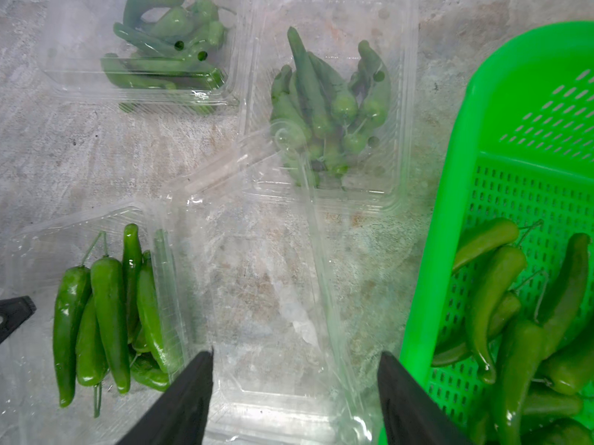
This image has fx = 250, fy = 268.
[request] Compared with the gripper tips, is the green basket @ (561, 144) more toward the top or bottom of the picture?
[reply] Top
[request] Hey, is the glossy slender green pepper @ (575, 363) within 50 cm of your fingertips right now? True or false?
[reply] True
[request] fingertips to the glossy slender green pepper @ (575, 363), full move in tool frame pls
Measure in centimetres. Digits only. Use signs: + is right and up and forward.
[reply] [20.0, -8.1, 6.0]
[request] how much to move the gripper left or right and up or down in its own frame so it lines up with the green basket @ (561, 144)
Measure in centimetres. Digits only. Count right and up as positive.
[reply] [21.1, 5.0]
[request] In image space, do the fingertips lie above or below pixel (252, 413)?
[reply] Above
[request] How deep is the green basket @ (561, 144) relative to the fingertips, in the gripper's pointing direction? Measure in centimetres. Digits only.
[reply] 15.0
